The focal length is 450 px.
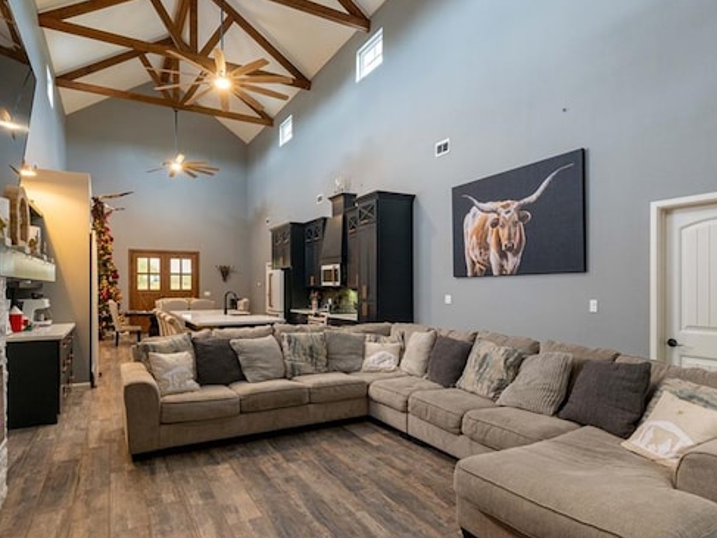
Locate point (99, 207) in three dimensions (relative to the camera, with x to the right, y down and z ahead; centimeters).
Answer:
(-485, -116, 835)

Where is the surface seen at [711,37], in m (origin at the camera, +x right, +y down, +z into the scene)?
(2.46, -1.62, 3.19)

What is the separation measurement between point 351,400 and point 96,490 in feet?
7.01

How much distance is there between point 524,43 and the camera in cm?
463

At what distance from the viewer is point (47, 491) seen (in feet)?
9.67

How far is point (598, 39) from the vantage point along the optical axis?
393 centimetres

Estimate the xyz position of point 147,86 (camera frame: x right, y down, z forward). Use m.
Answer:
(-5.38, -4.67, 11.38)

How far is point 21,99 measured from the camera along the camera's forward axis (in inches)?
113

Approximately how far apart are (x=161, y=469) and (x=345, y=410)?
5.38ft

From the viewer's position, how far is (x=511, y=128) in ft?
15.6

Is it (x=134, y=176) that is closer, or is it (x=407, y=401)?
(x=407, y=401)

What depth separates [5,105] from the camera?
2564 mm

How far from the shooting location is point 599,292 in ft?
12.9

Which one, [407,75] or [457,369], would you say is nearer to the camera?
[457,369]

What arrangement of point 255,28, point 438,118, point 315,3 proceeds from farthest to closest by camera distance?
1. point 255,28
2. point 315,3
3. point 438,118

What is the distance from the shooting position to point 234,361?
13.7 ft

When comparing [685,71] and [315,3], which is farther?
[315,3]

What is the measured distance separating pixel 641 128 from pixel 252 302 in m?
10.7

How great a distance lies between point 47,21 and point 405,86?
213 inches

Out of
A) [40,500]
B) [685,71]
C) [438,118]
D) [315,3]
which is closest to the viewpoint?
[40,500]

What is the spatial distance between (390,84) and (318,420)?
195 inches

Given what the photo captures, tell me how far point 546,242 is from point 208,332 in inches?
132

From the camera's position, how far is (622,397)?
9.25 feet
